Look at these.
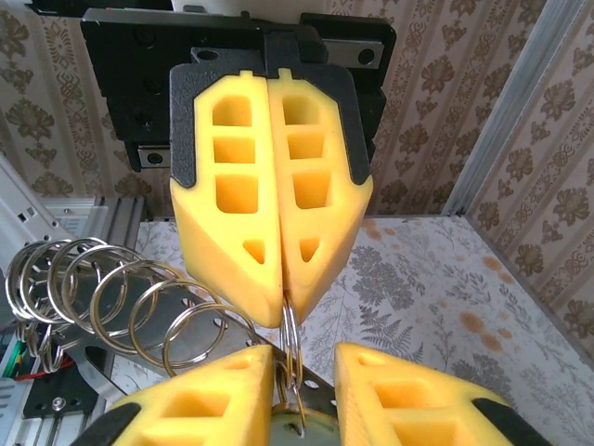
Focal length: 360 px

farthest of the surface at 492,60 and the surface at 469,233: the surface at 469,233
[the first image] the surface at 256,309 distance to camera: 8.8 centimetres
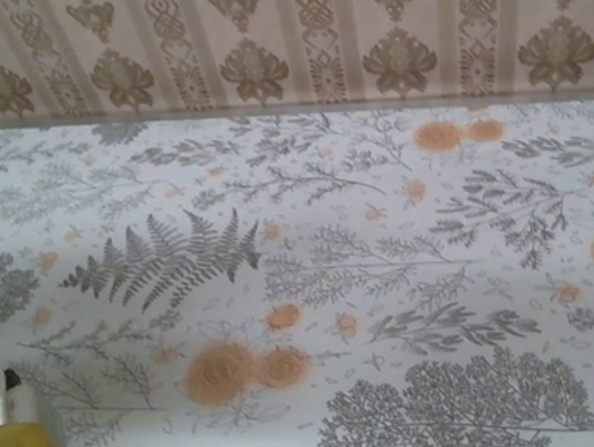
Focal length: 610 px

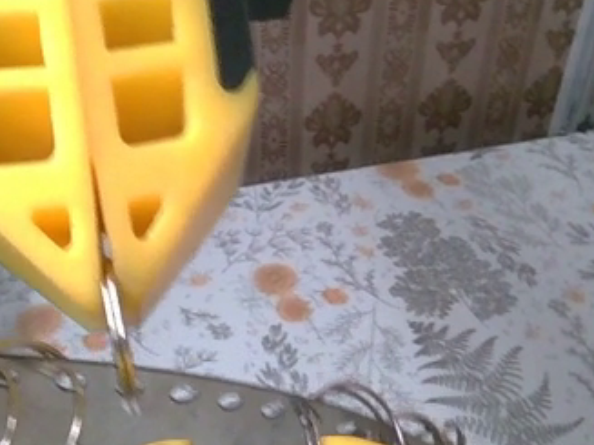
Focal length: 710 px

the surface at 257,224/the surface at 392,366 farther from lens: the surface at 257,224
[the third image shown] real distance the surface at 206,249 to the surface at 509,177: 33.8 centimetres
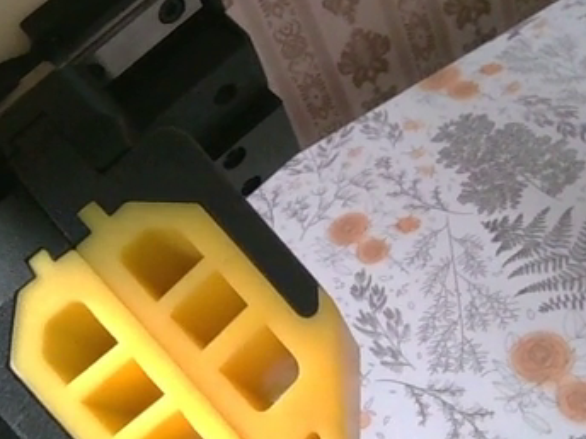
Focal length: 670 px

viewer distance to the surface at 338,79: 77.6 centimetres
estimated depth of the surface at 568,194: 53.6 centimetres
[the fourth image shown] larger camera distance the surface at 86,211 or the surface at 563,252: the surface at 563,252
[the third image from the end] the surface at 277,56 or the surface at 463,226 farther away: the surface at 277,56
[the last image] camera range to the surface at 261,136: 15.7 centimetres
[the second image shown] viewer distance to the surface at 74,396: 41.3 centimetres
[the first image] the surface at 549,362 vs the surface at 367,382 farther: the surface at 549,362
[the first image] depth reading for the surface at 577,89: 62.5 centimetres
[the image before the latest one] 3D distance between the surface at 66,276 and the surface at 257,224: 59.8 centimetres
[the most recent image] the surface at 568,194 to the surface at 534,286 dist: 9.6 centimetres
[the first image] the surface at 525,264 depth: 73.9 centimetres
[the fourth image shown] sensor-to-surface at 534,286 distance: 48.7 centimetres
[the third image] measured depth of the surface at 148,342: 56.6 centimetres
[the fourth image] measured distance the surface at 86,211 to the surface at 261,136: 5.8 centimetres
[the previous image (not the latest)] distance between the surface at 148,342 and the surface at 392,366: 19.4 centimetres
